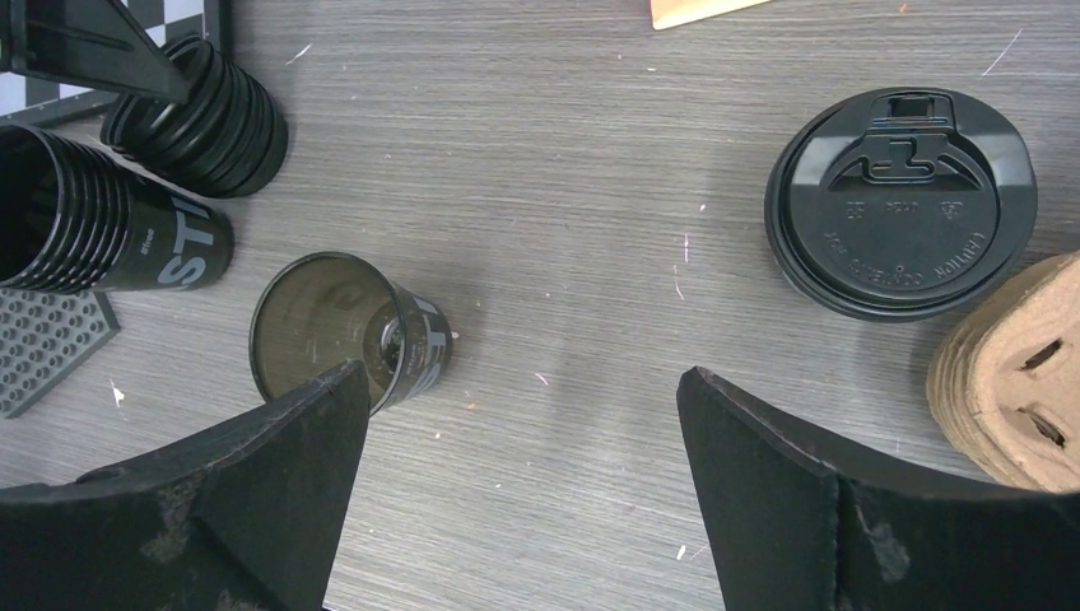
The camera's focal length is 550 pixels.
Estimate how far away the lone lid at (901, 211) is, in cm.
20.0
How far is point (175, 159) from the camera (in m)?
0.340
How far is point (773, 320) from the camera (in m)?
0.302
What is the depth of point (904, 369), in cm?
28.4
